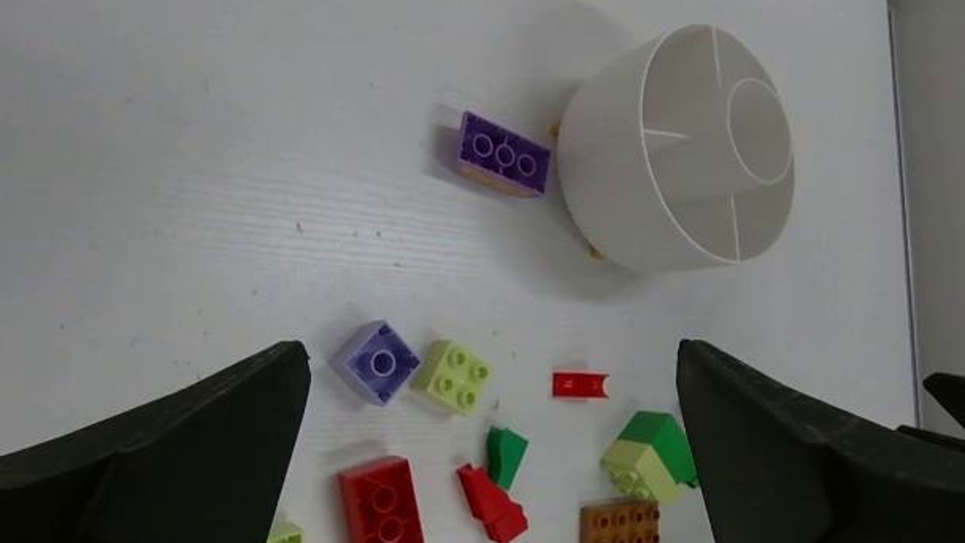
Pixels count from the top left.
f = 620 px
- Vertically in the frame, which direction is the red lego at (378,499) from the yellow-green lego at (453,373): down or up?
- Down.
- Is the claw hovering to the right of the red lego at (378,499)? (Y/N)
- Y.
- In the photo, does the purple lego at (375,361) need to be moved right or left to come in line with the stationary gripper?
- Right.
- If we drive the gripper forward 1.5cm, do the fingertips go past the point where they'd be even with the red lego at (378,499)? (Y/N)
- N.
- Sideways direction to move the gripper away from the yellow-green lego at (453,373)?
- Right.
